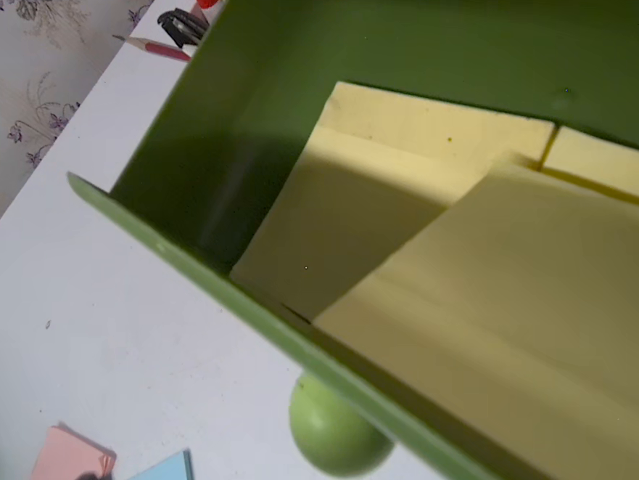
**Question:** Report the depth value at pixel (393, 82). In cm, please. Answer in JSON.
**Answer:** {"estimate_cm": 16.5}

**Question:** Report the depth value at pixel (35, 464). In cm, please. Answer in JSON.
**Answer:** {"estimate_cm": 38.5}

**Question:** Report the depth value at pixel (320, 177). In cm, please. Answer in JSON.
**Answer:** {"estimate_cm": 16.9}

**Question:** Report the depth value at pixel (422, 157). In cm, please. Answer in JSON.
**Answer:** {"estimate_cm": 15.3}

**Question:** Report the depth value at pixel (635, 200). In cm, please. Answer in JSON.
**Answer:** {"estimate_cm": 12.3}

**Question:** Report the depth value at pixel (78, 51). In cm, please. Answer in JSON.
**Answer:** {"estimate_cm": 61.3}

